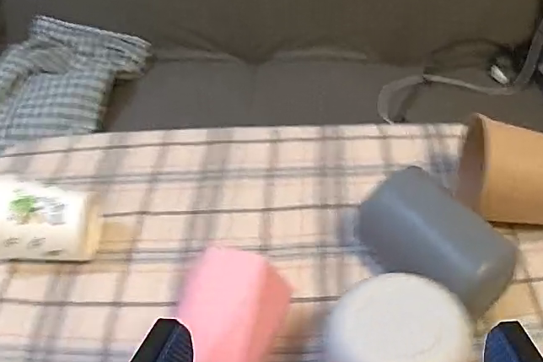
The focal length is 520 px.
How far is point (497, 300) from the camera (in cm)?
36.9
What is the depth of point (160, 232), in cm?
39.9
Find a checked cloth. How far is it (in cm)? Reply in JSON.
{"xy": [7, 346], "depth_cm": 30.5}
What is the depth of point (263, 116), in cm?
87.8
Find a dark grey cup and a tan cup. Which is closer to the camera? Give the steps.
Dark grey cup: pixel (414, 228), depth ≈ 33.7 cm
Tan cup: pixel (517, 175), depth ≈ 37.4 cm
Compare the depths: 33.7 < 37.4
Closer to the camera: dark grey cup
